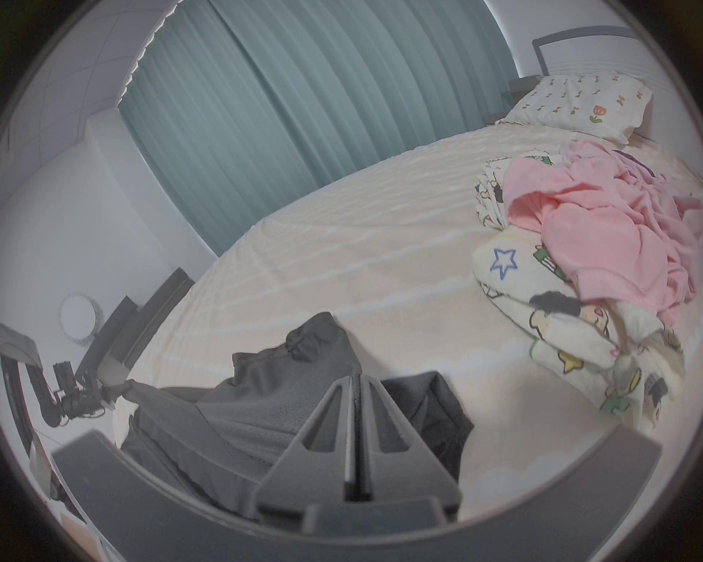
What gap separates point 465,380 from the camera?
10.3 centimetres

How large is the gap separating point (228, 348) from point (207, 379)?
0.056 m

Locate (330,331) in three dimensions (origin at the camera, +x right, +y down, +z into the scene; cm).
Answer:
(-1.9, 4.6, 17.1)

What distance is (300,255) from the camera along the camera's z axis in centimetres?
37.6

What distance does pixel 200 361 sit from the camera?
0.841 ft

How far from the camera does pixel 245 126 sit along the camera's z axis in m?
1.112

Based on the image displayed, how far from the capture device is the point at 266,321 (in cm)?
25.6

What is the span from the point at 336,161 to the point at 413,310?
1.413 metres

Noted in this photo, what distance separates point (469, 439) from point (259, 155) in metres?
1.835

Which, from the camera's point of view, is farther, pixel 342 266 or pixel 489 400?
pixel 342 266

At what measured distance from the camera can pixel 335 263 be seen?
28.6cm

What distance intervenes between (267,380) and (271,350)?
0.117 ft

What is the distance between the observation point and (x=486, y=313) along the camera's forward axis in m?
0.127

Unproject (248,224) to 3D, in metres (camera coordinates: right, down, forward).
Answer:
(-1.081, -0.597, 1.804)

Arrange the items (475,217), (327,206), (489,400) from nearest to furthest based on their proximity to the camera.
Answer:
(489,400), (475,217), (327,206)

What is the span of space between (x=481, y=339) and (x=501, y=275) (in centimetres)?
4.8

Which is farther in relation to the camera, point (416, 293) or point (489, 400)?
point (416, 293)

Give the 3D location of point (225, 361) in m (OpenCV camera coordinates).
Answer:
(-0.180, 0.114, 0.229)

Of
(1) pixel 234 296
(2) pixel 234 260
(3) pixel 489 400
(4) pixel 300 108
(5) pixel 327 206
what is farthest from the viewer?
(4) pixel 300 108

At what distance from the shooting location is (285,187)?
1449 millimetres

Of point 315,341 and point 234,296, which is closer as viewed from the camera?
point 315,341

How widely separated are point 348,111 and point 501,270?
1411 mm

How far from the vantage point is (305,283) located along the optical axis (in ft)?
0.932
